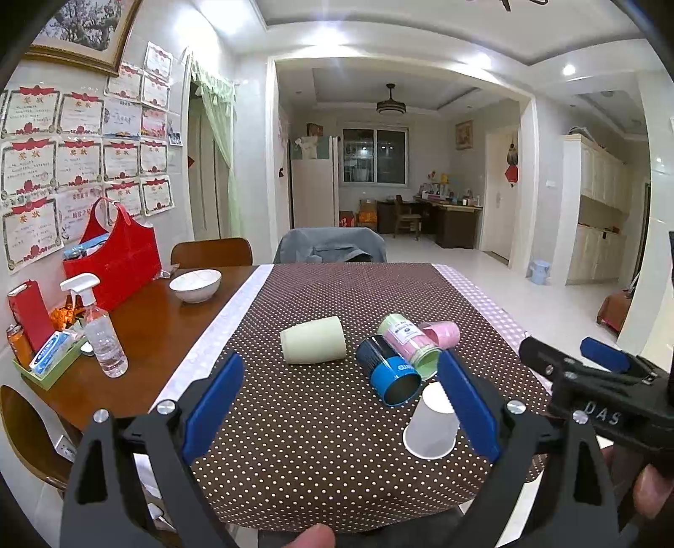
What's the range from the camera to the point at 173,201? Spell it out.
One thousand two hundred seventy-seven millimetres.
Please report the distance between the lens and the point at 521,152. Spell it out.
Two thousand four hundred fifty-six millimetres.
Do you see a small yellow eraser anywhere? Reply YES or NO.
NO.
Report the depth value at the pale green cup near 314,346. Spell it out.
Four hundred twenty-one millimetres.
